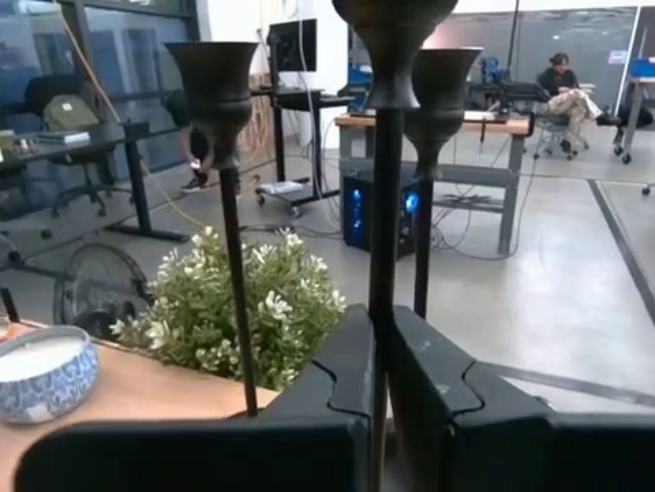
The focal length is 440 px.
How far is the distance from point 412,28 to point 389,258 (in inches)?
1.79

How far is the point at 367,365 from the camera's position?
0.238 feet

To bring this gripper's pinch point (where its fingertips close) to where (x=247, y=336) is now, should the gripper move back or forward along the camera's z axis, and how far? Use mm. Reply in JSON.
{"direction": "forward", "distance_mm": 96}

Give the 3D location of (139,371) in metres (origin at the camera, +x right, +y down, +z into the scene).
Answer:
(-0.131, 0.087, 0.312)

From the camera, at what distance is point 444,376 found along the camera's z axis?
0.07 m

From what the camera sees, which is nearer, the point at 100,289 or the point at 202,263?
the point at 202,263

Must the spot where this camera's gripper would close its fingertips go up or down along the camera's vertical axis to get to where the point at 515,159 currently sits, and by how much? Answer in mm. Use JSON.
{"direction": "up", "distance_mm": 555}

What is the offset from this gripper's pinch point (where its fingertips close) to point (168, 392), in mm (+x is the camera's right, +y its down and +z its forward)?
(-118, 77, 182)

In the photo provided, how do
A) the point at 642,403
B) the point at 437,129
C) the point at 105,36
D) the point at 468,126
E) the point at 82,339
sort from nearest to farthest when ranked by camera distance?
1. the point at 437,129
2. the point at 82,339
3. the point at 642,403
4. the point at 468,126
5. the point at 105,36

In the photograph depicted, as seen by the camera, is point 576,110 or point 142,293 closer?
point 142,293

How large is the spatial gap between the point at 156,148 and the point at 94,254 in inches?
121.35

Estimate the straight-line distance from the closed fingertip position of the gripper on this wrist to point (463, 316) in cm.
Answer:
219.9

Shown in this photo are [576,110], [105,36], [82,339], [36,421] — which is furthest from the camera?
[576,110]

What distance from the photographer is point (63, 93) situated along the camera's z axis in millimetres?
3601

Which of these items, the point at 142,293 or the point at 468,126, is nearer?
the point at 142,293

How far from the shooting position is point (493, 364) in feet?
6.01

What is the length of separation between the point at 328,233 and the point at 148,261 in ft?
3.97

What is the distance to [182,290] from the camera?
1.054 feet

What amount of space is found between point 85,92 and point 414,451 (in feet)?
14.39

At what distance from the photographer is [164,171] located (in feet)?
15.01

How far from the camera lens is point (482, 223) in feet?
10.67

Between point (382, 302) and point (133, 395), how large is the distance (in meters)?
0.25

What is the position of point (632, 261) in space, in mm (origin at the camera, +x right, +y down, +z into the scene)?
(1905, 98, 2675)

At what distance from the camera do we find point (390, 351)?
0.09m

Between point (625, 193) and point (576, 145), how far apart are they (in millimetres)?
1479

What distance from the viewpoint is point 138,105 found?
4.43 metres

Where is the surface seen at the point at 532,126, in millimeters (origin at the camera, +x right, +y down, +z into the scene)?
(1289, -749, 2722)
